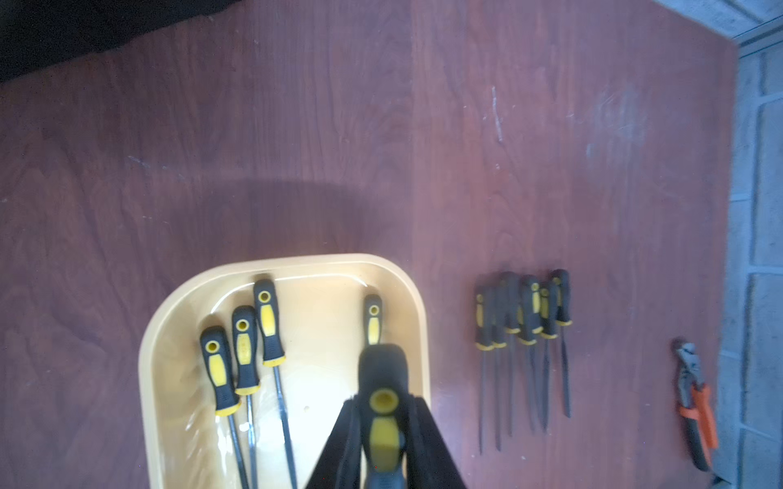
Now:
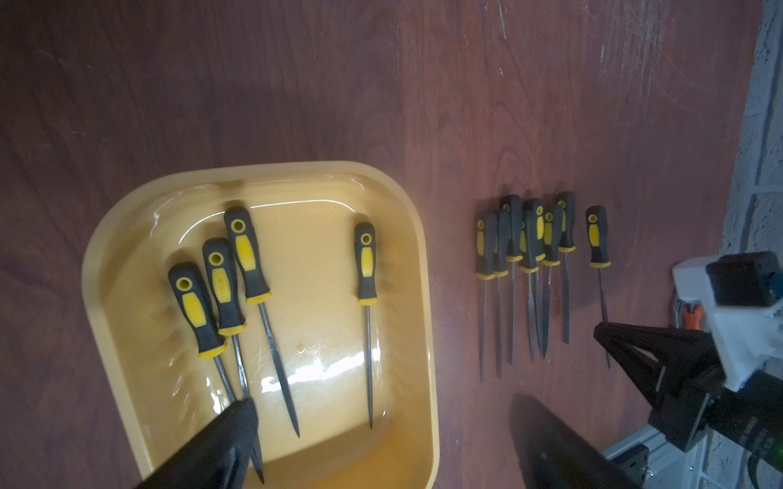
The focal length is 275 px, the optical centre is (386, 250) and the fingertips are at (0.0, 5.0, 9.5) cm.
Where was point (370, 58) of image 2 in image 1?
[386, 158]
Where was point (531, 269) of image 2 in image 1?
[529, 341]
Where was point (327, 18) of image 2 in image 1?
[353, 129]
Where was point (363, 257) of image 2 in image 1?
[370, 327]
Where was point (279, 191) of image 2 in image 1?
[302, 268]
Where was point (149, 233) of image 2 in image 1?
[191, 303]
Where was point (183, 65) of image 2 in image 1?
[235, 165]
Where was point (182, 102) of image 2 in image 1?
[231, 193]
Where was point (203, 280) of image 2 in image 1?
[228, 342]
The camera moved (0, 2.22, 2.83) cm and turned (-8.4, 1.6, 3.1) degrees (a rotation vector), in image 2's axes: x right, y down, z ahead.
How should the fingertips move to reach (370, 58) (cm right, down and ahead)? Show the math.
Same point in image 1: (386, 158)
Lens distortion: small, but non-square pixels can throw off triangulation
Estimated depth ≈ 20.6 cm
Right of the camera ≈ -1.2 cm
Down from the camera ≈ -13.5 cm
Offset = (right, down, depth) - fingertips = (-1.2, -13.5, 20.6) - (0.0, 5.0, 9.5) = (-1.2, -18.5, 11.1) cm
Would closing now pinch that exact spot? no
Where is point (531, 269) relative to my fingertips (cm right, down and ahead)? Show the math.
Same point in image 1: (529, 341)
Lens distortion: small, but non-square pixels can throw off triangulation
Estimated depth ≈ 28.2 cm
Right of the camera = (x - centre x) · depth / focal length = (531 - 386) · 28.2 / 275 = 14.9 cm
Down from the camera = (y - centre y) · depth / focal length = (269 - 250) · 28.2 / 275 = 1.9 cm
Offset = (right, down, depth) - fingertips = (14.9, 1.9, 28.2) - (0.0, 5.0, 9.5) = (14.9, -3.1, 18.7) cm
Would closing now pinch that exact spot? no
